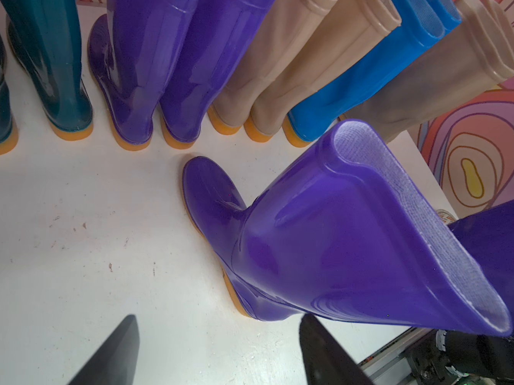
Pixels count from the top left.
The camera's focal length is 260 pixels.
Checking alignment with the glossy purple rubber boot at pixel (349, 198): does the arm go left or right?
Easy: right.
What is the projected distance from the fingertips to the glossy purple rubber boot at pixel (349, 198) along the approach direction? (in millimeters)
95 millimeters along the approach axis.
